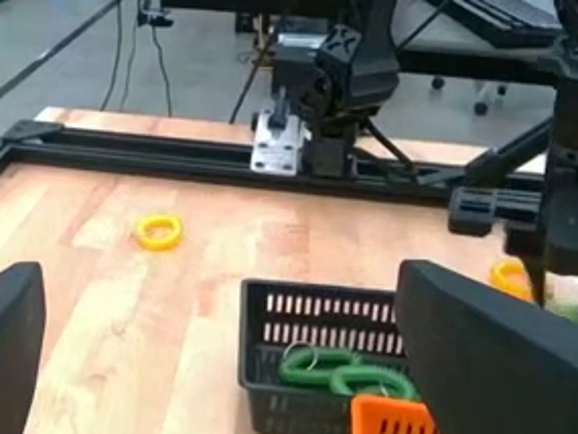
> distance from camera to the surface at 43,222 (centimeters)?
62.4
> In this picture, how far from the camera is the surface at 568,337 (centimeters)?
8.4
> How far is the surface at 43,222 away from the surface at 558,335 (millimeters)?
605
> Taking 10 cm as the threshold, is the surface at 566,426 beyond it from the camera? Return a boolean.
False
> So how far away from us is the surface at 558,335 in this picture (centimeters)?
8.5
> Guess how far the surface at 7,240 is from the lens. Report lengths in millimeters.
588
